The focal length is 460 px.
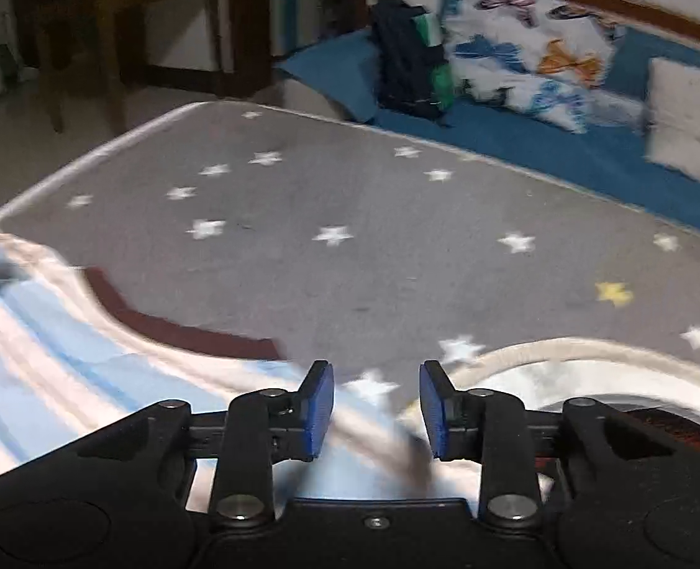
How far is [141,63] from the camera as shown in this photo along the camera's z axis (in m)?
2.62

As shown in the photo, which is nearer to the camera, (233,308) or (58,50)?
(233,308)

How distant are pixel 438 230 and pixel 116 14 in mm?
3044

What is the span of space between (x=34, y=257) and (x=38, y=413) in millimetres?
137

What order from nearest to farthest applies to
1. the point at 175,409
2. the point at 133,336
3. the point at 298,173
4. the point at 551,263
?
the point at 175,409
the point at 133,336
the point at 551,263
the point at 298,173

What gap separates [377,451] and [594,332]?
14.6 cm

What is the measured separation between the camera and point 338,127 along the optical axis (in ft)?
1.47

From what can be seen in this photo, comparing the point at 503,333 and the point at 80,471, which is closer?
the point at 80,471

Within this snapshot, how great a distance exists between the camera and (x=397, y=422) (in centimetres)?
20.9

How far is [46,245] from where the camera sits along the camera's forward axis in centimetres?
32.8

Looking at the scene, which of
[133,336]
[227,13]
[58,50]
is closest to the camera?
[133,336]

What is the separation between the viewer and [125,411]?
0.690 feet

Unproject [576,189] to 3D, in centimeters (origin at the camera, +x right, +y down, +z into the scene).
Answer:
(19.1, -7.9, 35.8)

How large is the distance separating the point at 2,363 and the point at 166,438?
0.783ft

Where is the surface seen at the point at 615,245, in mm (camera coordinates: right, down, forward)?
(193, -26, 301)

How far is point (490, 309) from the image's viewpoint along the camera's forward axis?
0.27 metres

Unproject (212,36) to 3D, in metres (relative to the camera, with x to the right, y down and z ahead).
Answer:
(-0.783, -1.354, 2.250)

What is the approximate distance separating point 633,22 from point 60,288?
1694mm

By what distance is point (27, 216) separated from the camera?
0.37 metres

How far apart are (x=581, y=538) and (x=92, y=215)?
40.7 cm

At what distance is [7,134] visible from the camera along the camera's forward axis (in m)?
2.33

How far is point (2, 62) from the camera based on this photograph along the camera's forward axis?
300.1cm

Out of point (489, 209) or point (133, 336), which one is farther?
point (489, 209)
